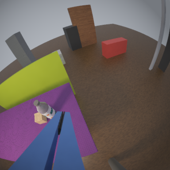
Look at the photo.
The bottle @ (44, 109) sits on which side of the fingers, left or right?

left

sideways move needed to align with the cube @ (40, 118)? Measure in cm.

18.2 left

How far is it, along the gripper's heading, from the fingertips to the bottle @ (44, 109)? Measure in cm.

24.7

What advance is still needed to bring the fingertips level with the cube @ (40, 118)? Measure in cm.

28.4

